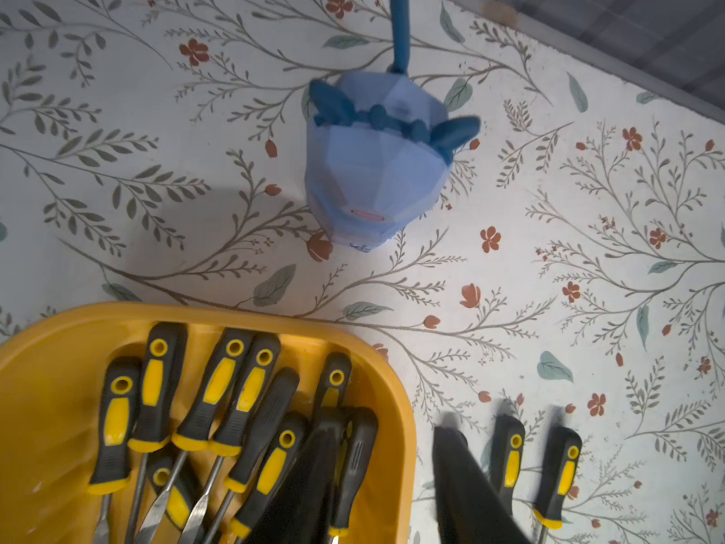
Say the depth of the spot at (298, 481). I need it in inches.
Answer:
2.8 inches.
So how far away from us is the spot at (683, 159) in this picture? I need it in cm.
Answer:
23.3 centimetres.
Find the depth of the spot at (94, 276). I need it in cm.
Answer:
17.3 centimetres.
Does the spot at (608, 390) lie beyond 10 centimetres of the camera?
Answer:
Yes.
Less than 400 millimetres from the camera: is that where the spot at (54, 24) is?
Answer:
Yes.
